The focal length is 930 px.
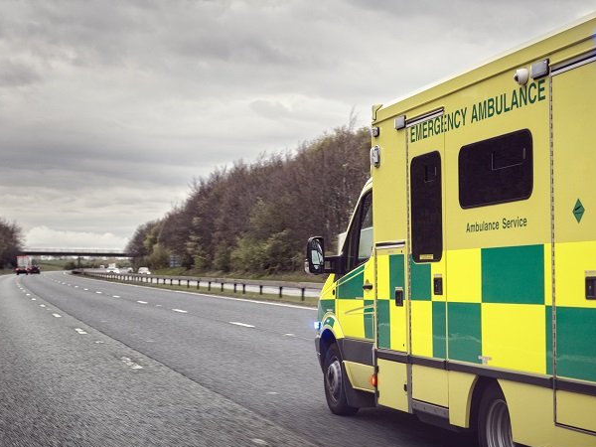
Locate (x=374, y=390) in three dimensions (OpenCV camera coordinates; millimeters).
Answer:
(677, 1468, 8071)

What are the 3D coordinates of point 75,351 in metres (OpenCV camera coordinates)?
(-3.82, 2.21, 16.22)

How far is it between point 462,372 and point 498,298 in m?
0.74

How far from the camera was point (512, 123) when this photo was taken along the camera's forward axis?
5.93 metres

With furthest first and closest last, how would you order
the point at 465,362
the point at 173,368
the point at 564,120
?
the point at 173,368
the point at 465,362
the point at 564,120

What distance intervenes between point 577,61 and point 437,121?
5.99 ft

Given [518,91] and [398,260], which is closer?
[518,91]

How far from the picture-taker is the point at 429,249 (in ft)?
23.2

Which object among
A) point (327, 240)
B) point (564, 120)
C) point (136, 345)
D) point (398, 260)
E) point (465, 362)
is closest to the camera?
point (564, 120)

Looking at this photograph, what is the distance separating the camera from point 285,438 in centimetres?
788

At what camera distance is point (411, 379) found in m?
7.32

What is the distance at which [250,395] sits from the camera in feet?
34.7

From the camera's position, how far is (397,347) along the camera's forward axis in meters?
7.58

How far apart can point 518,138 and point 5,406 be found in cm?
650

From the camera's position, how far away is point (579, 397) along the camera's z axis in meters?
5.11

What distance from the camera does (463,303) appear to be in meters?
6.50

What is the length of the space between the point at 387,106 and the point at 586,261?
124 inches

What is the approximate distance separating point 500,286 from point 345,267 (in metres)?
3.03

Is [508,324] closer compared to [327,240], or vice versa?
[508,324]

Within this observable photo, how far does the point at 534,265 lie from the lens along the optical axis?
562 centimetres

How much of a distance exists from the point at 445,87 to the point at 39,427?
4.80 metres

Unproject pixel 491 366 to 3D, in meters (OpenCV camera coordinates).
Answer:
(1.29, 0.95, 6.08)

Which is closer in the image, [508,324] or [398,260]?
[508,324]
